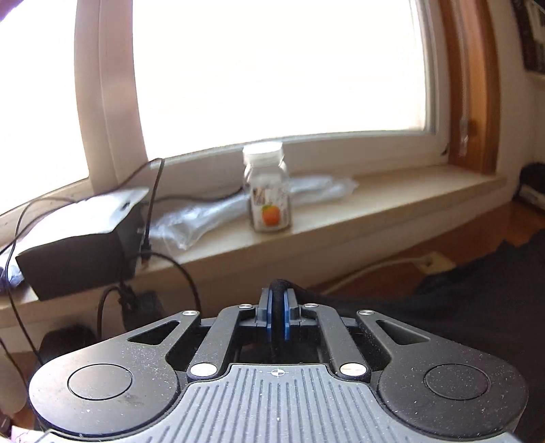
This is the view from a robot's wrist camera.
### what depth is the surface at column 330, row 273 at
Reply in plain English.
Looking through the camera, the surface at column 330, row 273 is about 13.4 inches away.

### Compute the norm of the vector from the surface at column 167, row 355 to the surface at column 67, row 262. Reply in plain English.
A straight line from the surface at column 167, row 355 to the surface at column 67, row 262 would be 7.3 inches long.

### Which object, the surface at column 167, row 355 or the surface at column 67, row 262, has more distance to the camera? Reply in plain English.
Given the surface at column 167, row 355 and the surface at column 67, row 262, the farther one from the lens is the surface at column 67, row 262.

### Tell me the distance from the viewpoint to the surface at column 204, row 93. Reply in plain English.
The distance from the camera to the surface at column 204, row 93 is 12.4 inches.

